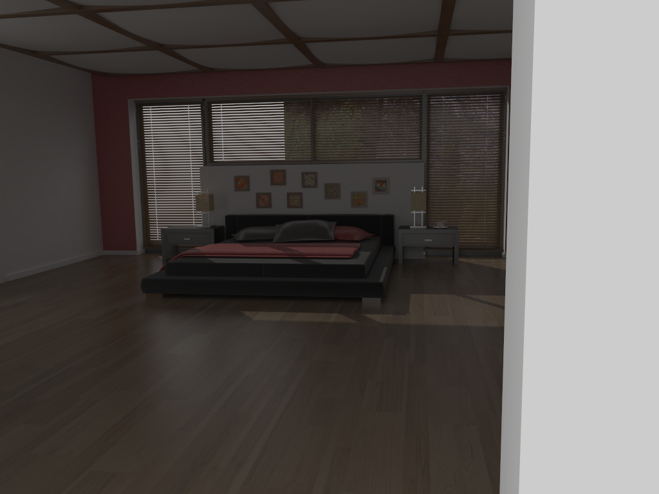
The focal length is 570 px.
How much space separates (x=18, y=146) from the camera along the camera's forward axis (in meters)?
6.26

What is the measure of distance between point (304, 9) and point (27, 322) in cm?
322

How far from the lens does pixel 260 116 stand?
759 centimetres

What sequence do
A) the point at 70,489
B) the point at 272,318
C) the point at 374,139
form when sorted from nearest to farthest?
the point at 70,489 → the point at 272,318 → the point at 374,139

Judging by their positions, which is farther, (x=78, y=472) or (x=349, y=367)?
(x=349, y=367)

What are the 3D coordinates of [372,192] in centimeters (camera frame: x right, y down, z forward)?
(54, -68, 716)

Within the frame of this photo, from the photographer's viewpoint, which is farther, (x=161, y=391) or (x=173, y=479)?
(x=161, y=391)

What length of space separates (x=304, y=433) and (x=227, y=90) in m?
5.78

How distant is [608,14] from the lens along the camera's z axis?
80cm

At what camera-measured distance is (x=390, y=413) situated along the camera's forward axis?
8.79 ft

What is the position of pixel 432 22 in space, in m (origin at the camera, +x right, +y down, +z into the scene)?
(0.87, -1.91, 4.85)

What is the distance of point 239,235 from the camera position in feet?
21.9

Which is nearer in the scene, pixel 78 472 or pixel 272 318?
pixel 78 472

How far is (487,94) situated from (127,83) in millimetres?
4663

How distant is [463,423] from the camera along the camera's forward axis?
2561 millimetres

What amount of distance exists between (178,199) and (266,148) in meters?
1.42

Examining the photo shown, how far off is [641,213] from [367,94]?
6706 millimetres

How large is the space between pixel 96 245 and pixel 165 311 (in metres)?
3.61

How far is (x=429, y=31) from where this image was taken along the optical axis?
5284 millimetres

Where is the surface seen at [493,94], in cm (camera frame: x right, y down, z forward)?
(204, -189, 710)

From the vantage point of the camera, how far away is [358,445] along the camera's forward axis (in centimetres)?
237

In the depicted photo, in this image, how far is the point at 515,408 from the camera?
95 centimetres

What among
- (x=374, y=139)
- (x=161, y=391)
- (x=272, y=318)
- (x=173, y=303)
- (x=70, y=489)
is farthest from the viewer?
(x=374, y=139)
